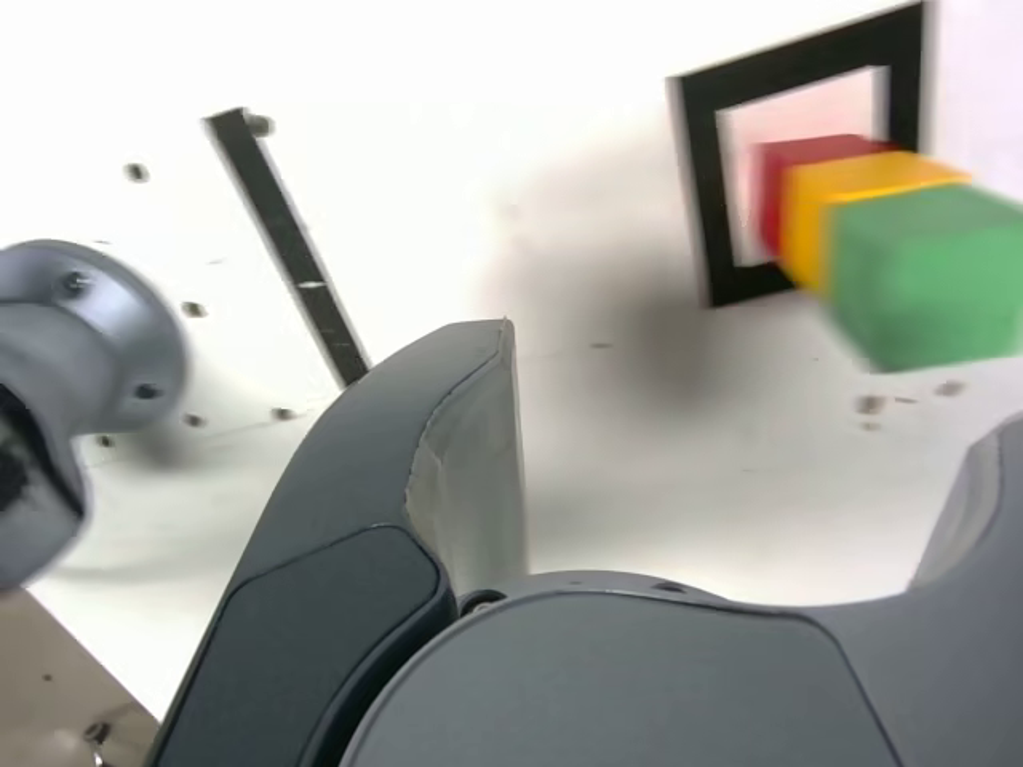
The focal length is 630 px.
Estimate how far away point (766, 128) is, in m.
0.257
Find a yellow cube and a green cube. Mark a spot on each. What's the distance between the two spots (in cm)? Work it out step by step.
Yellow cube: pixel (816, 187), depth ≈ 20.9 cm
Green cube: pixel (929, 259), depth ≈ 16.4 cm
Offset in the image plane ≈ 3.4 cm
Depth offset = 20.9 − 16.4 = 4.5 cm
Total distance = √(offset in the image plane² + depth offset²) = √(3.4² + 4.5²) = 5.6 cm
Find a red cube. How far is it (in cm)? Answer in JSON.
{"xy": [779, 155], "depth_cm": 24.3}
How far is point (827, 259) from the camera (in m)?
0.205
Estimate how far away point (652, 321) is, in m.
0.305
